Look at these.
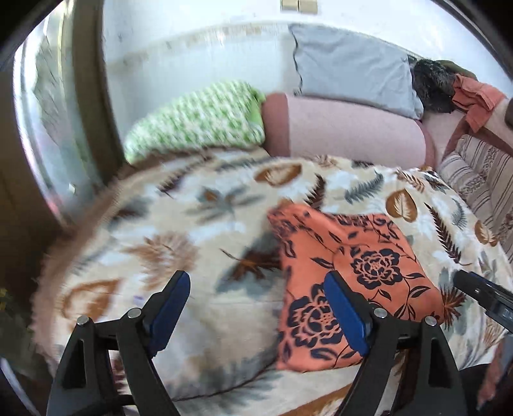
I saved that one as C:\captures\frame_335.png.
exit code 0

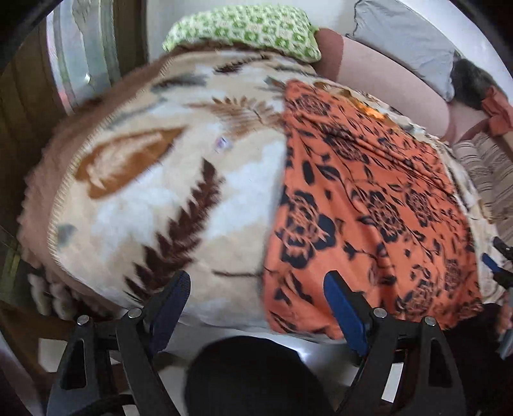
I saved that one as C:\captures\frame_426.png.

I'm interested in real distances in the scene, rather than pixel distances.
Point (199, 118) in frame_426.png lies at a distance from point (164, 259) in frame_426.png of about 20.5 cm.
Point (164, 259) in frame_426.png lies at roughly 16.3 cm from the camera.
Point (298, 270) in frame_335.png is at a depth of 20.9 cm.
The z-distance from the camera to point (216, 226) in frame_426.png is 17.8 cm.
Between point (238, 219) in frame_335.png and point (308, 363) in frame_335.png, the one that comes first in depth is point (308, 363) in frame_335.png.
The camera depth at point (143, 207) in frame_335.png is 43.2 cm.
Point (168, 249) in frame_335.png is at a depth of 32.1 cm.
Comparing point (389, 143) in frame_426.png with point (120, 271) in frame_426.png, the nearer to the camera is point (120, 271) in frame_426.png.
